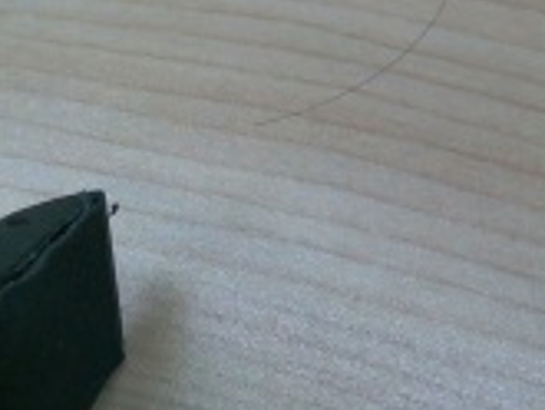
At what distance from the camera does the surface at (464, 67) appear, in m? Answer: Around 0.111 m.
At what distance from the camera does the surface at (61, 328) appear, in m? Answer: Around 0.078 m.
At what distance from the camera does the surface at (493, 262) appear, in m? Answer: Around 0.097 m.
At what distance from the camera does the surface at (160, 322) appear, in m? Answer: Around 0.102 m.
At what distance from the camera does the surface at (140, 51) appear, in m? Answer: Around 0.122 m.
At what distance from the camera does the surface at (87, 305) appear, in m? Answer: Around 0.083 m.
